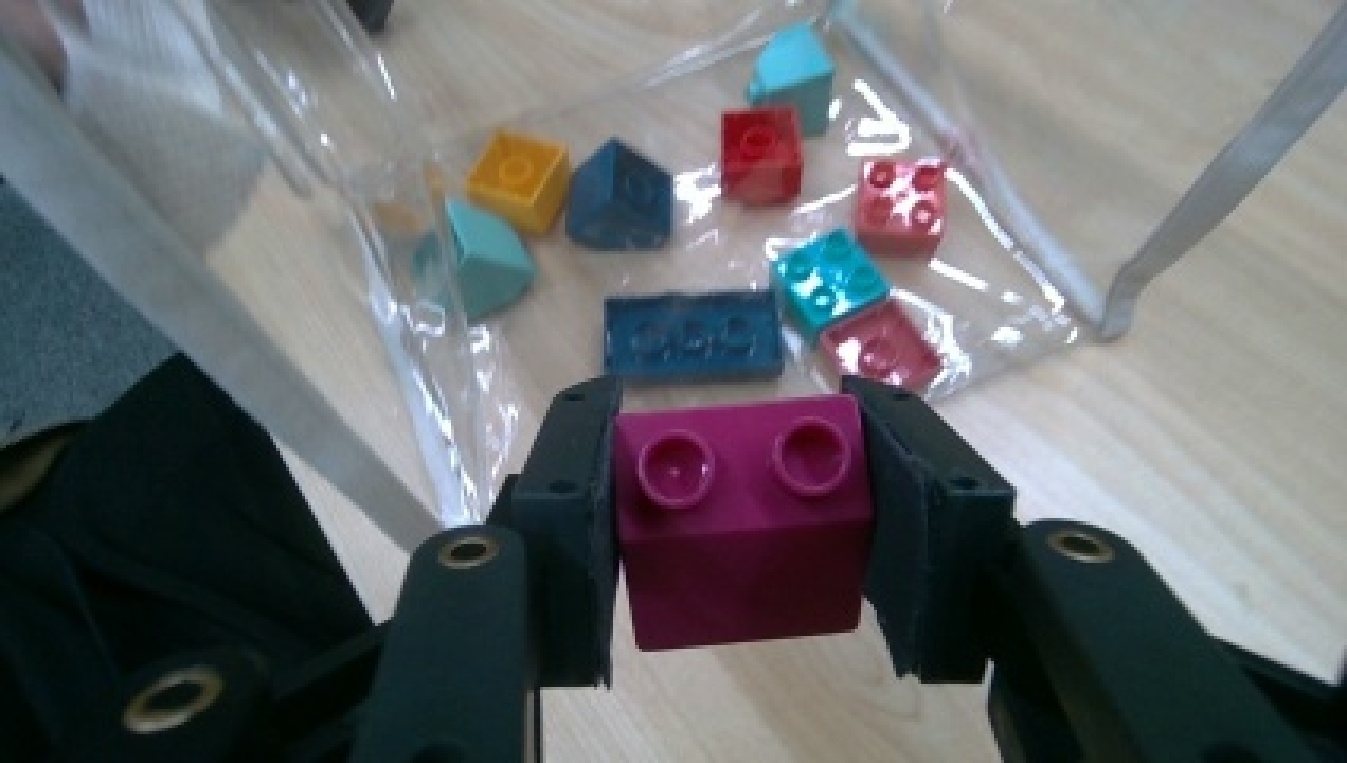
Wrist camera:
**I'm curious, is the teal square brick at (830, 278) wider than 2 centimetres? Answer in JSON.**
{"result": true}

**Against the teal square brick at (830, 278) as a reference, what is the depth of the magenta brick at (741, 481) relative to the camera? Answer farther or closer. Answer in JSON.**
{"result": "closer"}

**In image coordinates, must the teal square brick at (830, 278) move up or down to reach the magenta brick at (741, 481)? Answer in JSON.**
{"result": "down"}

**Can you tell me if the magenta brick at (741, 481) is too wide for a gripper that opens to 5.9 centimetres? Answer in JSON.**
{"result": false}

